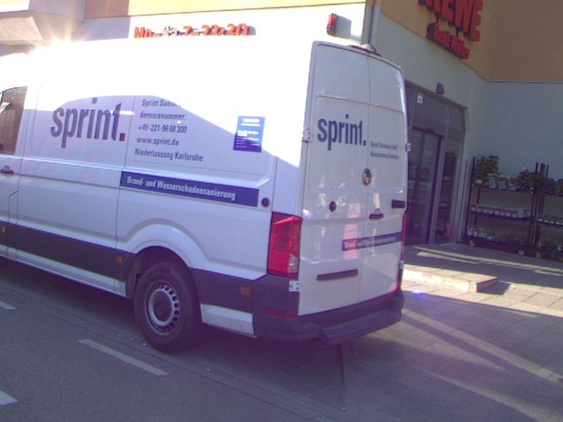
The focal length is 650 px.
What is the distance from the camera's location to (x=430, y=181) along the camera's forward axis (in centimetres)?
1358

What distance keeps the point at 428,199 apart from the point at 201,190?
9349 millimetres

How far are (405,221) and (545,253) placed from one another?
8.87m

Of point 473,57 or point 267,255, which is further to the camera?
point 473,57

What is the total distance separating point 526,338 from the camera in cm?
681

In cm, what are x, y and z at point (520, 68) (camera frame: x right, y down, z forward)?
(529, -309, 1483)

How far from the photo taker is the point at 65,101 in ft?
19.9

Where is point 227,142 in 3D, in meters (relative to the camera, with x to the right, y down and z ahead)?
(-0.42, -0.51, 4.93)

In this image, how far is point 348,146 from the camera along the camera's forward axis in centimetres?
500

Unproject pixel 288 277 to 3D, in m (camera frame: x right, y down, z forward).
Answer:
(0.04, 0.45, 4.60)

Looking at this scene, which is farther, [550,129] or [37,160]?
[550,129]

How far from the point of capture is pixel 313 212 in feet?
15.3

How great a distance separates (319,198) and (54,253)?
281cm

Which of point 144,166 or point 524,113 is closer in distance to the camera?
point 144,166

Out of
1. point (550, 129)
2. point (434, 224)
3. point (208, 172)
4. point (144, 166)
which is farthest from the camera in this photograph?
point (550, 129)

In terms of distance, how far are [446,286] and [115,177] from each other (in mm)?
5240

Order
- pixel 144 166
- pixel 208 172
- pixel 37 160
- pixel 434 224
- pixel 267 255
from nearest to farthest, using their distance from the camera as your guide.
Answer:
pixel 267 255
pixel 208 172
pixel 144 166
pixel 37 160
pixel 434 224

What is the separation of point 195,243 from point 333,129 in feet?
4.47

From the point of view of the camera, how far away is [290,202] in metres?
4.62

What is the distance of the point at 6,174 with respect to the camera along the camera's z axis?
21.1 ft

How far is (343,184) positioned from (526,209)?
36.0ft

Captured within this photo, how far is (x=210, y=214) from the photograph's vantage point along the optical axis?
495 centimetres

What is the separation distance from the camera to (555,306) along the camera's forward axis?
8.53 m
